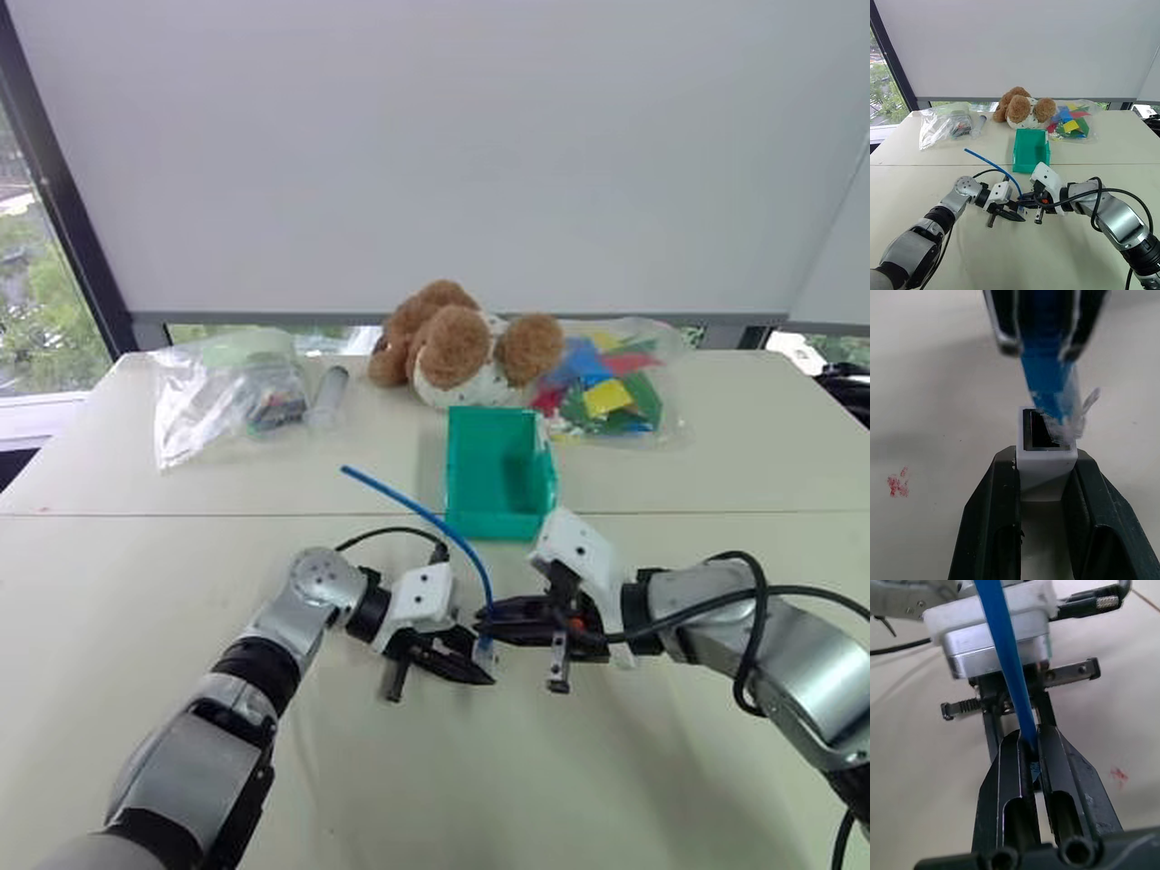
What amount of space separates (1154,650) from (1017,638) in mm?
186

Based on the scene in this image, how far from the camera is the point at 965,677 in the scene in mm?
102

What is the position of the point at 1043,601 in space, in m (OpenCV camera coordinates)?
(0.011, -0.050, 0.095)

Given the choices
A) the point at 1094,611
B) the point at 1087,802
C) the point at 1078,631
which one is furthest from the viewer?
the point at 1078,631

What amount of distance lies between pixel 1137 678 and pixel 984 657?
16.6cm

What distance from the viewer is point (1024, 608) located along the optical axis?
3.74 inches

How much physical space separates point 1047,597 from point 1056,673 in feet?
0.21

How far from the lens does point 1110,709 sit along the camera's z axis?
197mm

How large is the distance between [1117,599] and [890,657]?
9.36 inches

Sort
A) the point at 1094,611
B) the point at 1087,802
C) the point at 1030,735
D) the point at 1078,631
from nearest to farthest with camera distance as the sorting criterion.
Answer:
the point at 1087,802 < the point at 1030,735 < the point at 1094,611 < the point at 1078,631

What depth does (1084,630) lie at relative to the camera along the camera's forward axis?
238 mm

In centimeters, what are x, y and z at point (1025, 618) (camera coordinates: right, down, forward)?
(0.4, -4.3, 9.6)

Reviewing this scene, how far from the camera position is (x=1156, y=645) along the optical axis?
0.749 ft

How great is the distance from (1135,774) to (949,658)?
15.0cm

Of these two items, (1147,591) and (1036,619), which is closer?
(1036,619)

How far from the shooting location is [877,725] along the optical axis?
0.755 feet

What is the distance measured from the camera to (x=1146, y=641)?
231 mm

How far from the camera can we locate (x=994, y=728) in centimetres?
15.4

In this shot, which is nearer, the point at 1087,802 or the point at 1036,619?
the point at 1087,802

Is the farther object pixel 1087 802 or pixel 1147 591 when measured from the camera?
pixel 1147 591

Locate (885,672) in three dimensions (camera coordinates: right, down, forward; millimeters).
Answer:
(-140, -57, 254)

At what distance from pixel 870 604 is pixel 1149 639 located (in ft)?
0.80

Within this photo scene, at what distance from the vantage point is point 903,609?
17.3 centimetres
